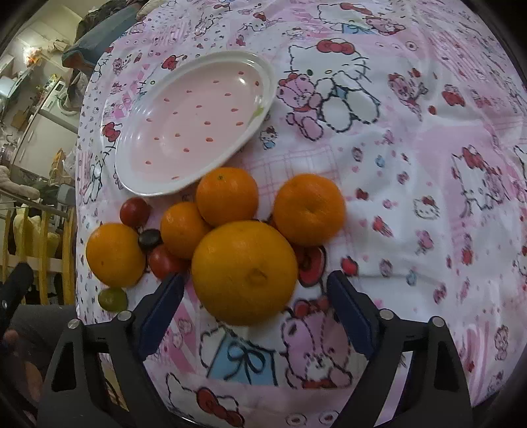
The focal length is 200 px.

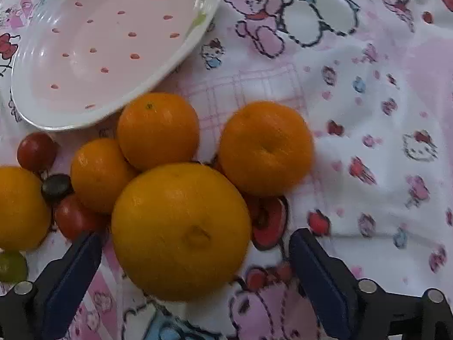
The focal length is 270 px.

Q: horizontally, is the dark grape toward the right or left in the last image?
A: left
